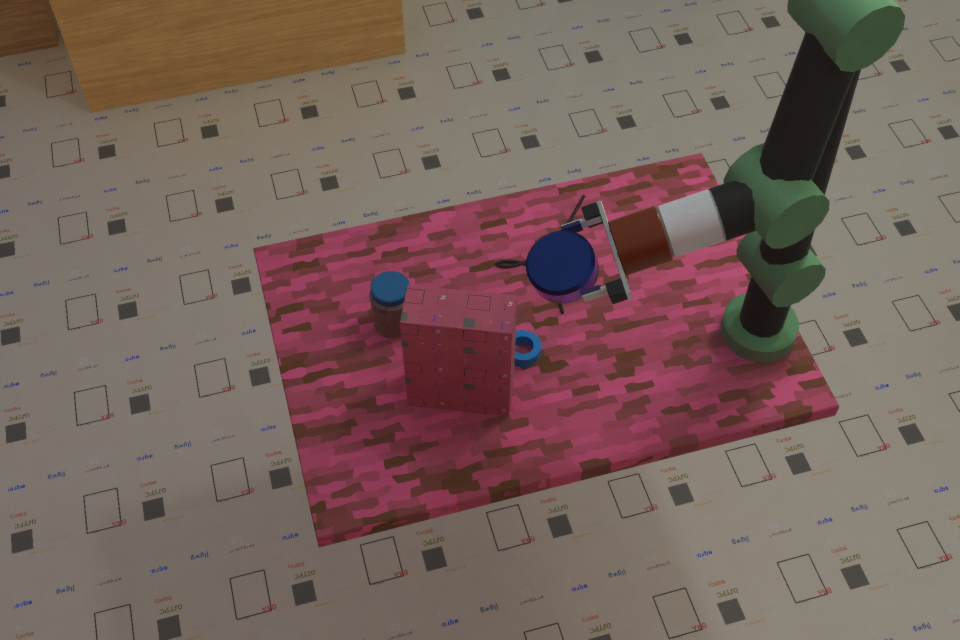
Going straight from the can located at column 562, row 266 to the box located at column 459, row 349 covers twenty-four centimetres.
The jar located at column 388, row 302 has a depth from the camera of one hundred sixty-nine centimetres.
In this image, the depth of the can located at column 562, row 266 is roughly one hundred thirty-nine centimetres.
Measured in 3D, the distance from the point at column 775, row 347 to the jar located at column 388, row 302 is fifty-seven centimetres.
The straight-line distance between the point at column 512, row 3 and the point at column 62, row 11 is one hundred twenty-six centimetres.
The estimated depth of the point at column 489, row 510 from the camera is two hundred forty-six centimetres.
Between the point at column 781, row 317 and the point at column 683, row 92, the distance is one hundred sixty-four centimetres.
